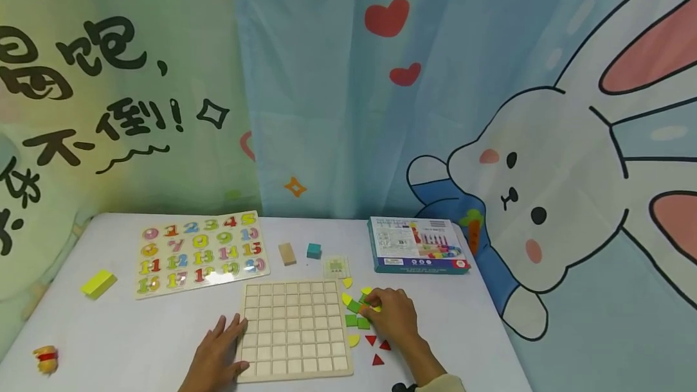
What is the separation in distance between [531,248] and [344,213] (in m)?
0.45

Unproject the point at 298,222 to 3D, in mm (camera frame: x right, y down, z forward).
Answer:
(-136, 82, 854)

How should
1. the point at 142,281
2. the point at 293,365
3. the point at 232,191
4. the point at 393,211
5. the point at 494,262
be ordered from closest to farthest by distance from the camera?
the point at 293,365
the point at 142,281
the point at 494,262
the point at 232,191
the point at 393,211

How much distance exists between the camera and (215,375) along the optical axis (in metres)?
0.49

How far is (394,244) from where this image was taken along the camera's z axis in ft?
2.61

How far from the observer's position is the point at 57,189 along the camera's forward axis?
2.014ft

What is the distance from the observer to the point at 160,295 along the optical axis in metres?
0.63

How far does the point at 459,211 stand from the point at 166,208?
32.35 inches

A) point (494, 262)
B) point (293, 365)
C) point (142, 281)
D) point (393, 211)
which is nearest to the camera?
point (293, 365)

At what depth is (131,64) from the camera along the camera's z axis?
1.870 feet

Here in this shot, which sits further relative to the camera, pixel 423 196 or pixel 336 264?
pixel 423 196

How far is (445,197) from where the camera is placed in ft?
2.89

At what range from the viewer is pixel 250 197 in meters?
0.89

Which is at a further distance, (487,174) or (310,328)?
(487,174)

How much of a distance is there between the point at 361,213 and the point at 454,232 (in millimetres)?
253

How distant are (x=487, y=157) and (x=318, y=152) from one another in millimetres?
383

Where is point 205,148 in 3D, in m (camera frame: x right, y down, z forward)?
(-0.337, -0.125, 0.720)

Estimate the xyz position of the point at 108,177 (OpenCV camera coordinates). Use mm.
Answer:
(-578, -50, 711)

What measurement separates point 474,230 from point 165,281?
2.572 ft

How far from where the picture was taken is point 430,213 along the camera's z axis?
936mm

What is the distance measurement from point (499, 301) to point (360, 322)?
31.9cm

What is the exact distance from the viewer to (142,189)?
30.82 inches

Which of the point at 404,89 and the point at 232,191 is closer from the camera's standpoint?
the point at 404,89
